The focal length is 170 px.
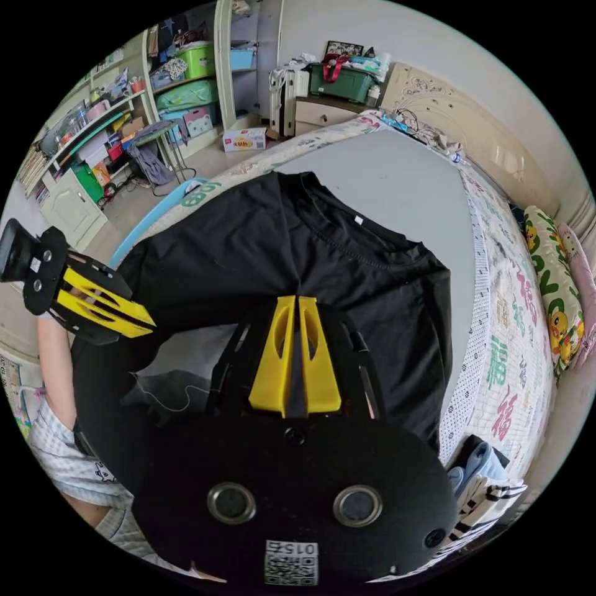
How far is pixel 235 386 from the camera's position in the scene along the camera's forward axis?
0.06 m

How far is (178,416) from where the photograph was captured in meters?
0.14

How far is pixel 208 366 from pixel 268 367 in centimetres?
14.2

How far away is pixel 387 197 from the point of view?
312 mm

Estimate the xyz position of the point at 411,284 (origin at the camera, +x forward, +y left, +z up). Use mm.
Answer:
(215, -158, 23)

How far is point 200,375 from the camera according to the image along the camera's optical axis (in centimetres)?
16.7

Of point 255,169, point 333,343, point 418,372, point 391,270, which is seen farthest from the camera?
point 255,169

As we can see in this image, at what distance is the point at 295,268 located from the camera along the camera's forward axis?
21.8 cm

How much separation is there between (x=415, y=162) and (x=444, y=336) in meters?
0.69

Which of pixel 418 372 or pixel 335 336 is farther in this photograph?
pixel 418 372

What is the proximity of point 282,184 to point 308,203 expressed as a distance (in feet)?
0.24

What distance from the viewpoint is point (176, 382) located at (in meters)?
0.16

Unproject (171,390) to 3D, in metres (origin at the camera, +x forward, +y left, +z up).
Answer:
(0.154, 0.146, -0.104)

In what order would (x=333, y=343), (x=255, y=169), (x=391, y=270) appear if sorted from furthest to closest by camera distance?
(x=255, y=169)
(x=391, y=270)
(x=333, y=343)

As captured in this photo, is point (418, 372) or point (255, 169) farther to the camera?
point (255, 169)

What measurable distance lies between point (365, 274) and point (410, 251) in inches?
3.94

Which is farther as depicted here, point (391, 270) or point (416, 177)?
point (416, 177)

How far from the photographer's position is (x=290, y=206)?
26.7 cm

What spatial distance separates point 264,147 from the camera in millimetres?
1252

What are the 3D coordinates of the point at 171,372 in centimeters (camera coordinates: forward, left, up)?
(16.3, 14.9, -8.4)

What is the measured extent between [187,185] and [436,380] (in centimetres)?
103.2

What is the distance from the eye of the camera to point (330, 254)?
0.763ft

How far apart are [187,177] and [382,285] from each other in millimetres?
1771
